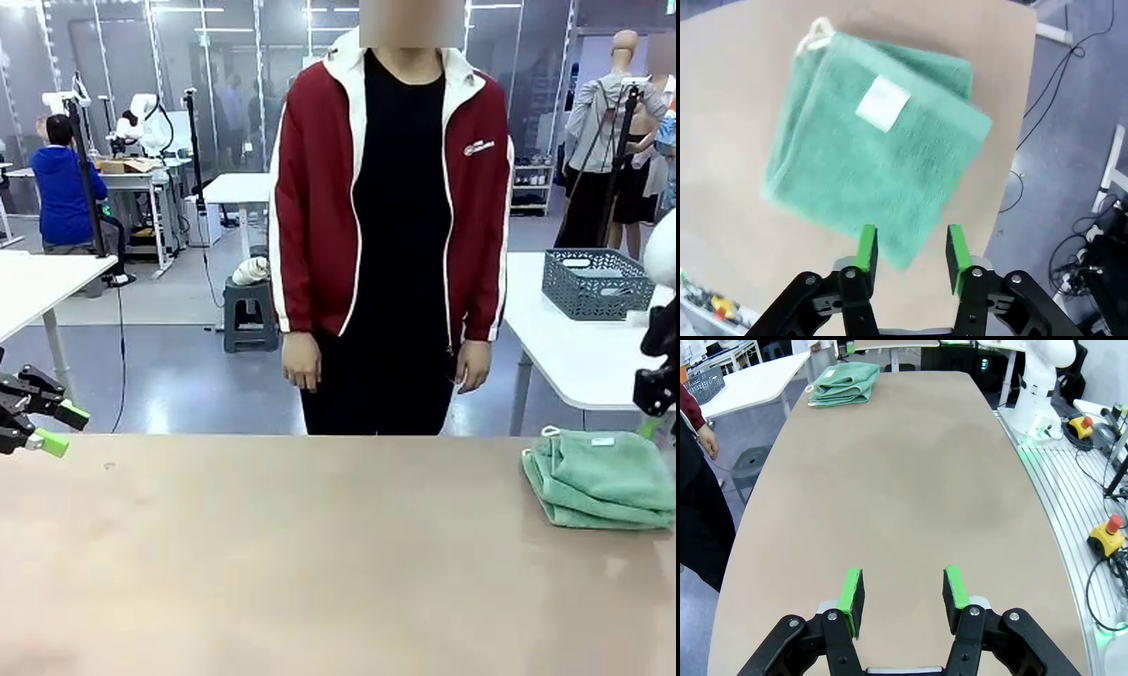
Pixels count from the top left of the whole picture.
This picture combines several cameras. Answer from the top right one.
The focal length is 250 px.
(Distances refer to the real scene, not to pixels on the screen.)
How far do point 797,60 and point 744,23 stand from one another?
0.108m

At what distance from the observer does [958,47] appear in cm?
22.0

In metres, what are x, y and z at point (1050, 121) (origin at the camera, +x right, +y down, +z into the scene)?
(0.685, -0.248, 1.051)

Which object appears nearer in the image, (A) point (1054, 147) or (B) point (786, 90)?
(B) point (786, 90)

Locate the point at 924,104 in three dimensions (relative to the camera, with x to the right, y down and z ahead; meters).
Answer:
(0.014, -0.051, 0.182)

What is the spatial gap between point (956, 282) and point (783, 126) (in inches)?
8.00

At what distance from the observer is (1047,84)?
994 mm

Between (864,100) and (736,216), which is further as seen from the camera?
(736,216)

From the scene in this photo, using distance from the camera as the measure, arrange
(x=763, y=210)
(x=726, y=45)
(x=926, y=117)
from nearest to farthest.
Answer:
(x=926, y=117) < (x=726, y=45) < (x=763, y=210)

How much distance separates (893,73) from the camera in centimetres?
18.0

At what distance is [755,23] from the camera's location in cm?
23.1

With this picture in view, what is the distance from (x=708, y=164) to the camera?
1.033ft

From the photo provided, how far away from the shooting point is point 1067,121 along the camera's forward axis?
1.030m

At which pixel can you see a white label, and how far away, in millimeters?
(881, 103), 188 millimeters

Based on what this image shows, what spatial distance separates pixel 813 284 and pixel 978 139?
0.149 meters

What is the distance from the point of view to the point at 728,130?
288mm

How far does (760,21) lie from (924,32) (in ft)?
0.651

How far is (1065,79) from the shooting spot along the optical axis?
96.4cm
